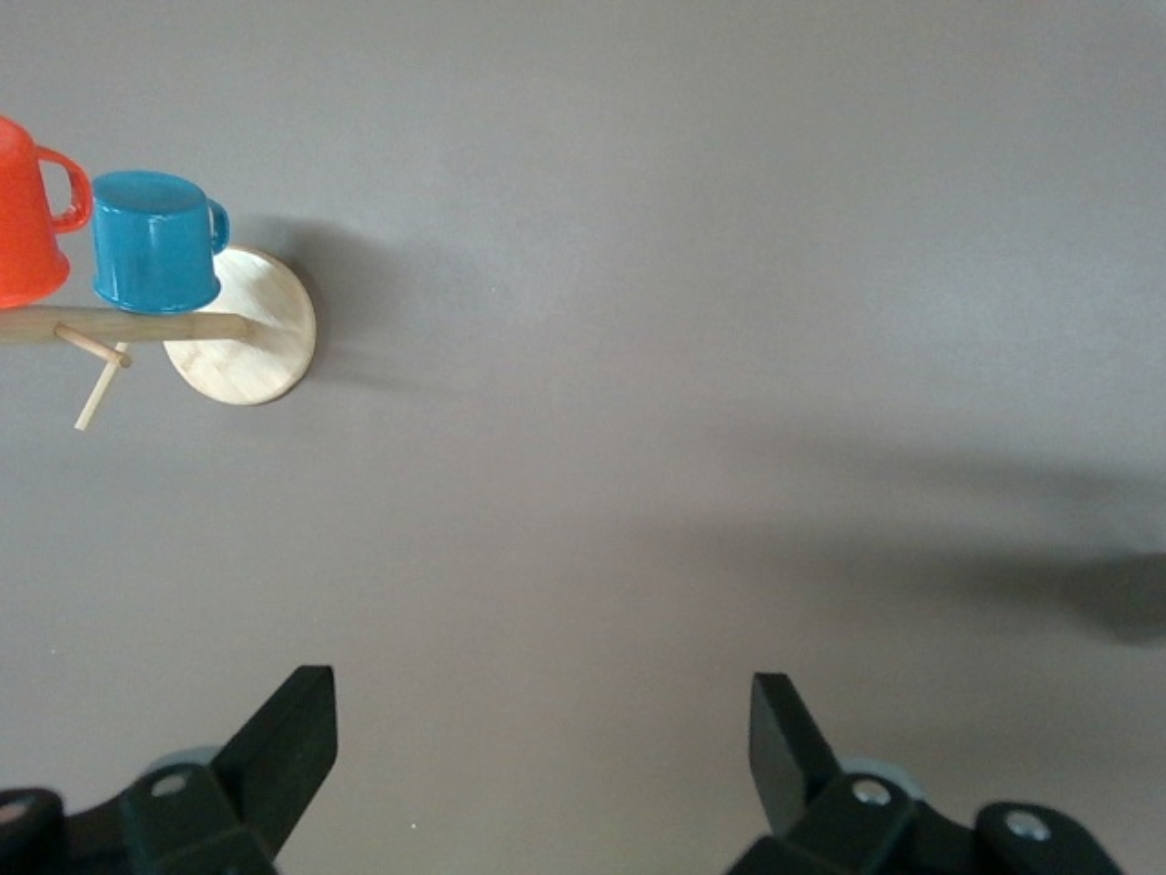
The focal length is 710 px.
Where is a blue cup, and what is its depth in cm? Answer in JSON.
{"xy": [159, 232], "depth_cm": 43.3}
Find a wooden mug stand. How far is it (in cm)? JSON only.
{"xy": [245, 347], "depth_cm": 58.6}
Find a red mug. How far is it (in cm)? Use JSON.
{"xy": [33, 265], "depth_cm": 33.4}
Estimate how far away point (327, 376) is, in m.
0.600
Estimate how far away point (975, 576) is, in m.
0.595
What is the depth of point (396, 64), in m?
0.557
